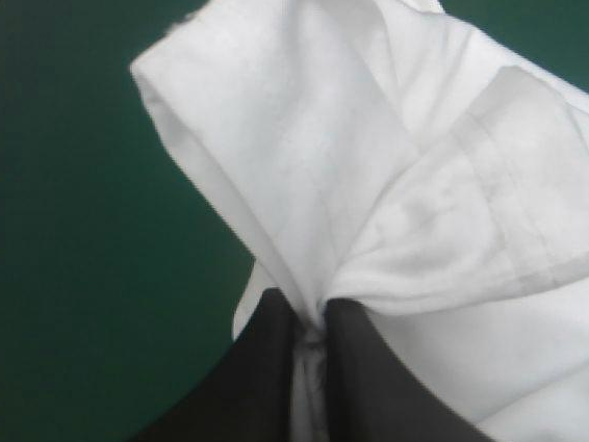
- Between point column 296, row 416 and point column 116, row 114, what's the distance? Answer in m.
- 0.321 m
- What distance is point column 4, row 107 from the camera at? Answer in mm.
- 440 mm
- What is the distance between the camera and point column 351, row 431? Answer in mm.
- 71 mm
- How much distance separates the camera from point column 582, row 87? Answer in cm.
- 22.8 cm
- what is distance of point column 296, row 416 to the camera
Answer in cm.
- 10.7 cm
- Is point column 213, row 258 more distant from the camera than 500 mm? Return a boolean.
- false
